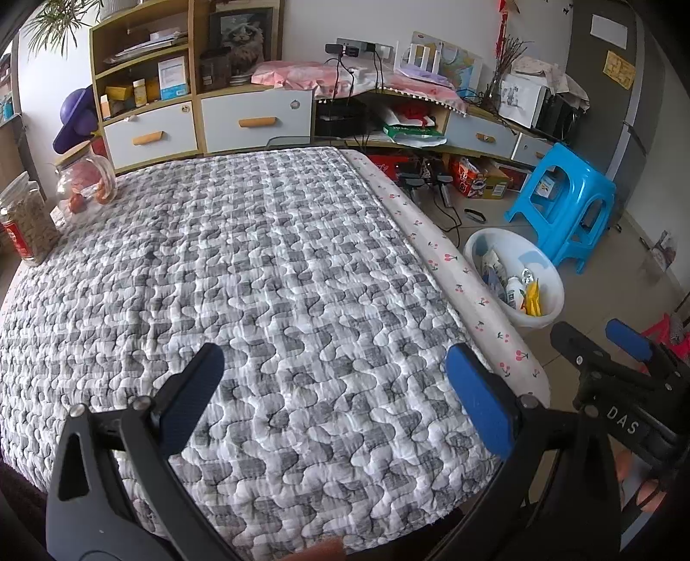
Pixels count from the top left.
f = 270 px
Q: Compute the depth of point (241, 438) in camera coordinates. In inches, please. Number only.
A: 6.2
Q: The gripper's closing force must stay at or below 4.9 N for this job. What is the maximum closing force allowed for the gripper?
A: 4.9 N
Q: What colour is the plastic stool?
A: Bright blue
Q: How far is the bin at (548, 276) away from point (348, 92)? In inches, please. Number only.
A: 31.1
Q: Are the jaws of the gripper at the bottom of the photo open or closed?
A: Open
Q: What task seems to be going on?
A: A gripper is held over a quilted cover, perhaps to handle or straighten it, but the exact task isn't clear.
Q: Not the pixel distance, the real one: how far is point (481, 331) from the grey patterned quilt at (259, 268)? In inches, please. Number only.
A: 9.7
